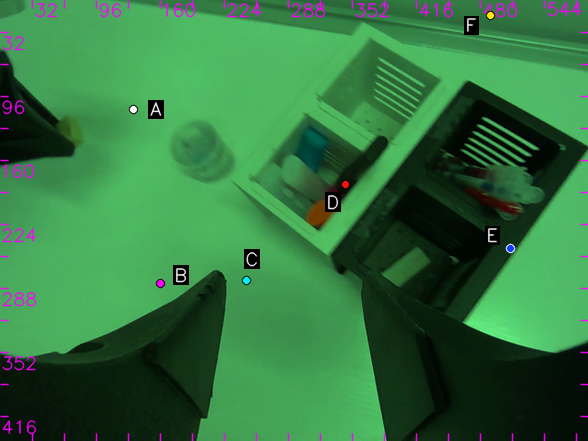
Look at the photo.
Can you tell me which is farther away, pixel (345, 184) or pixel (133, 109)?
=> Pixel (133, 109) is deeper.
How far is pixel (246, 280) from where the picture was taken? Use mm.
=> Roughly 416 mm from the viewpoint.
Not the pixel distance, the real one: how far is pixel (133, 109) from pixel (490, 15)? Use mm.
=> Roughly 487 mm in a straight line.
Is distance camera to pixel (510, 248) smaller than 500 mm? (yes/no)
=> Yes
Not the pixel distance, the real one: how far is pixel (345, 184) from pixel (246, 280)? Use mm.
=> Around 182 mm, point to point.
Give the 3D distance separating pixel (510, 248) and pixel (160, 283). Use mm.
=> ~365 mm
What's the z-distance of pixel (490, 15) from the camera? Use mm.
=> 459 mm or so.
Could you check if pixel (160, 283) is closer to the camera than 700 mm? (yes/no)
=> Yes
